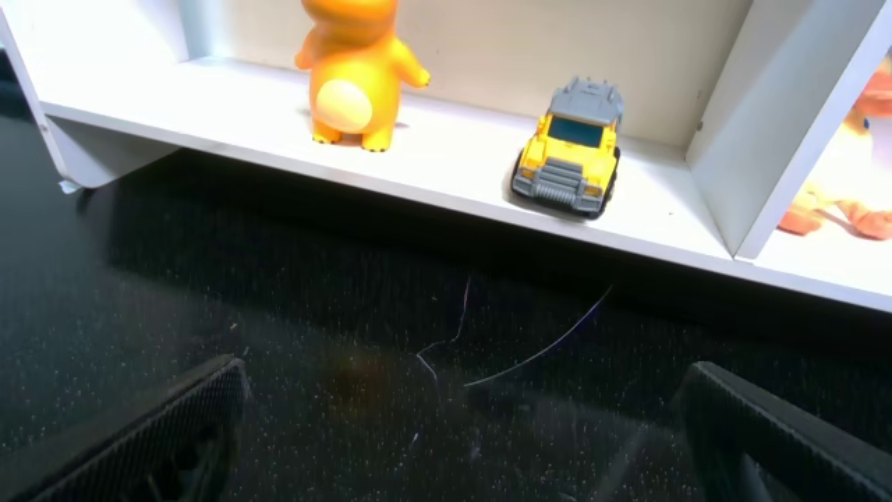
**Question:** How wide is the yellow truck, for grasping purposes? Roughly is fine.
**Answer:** 54 mm.

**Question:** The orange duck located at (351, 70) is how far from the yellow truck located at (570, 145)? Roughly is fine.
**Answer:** 153 mm.

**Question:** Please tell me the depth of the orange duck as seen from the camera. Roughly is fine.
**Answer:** 304 mm.

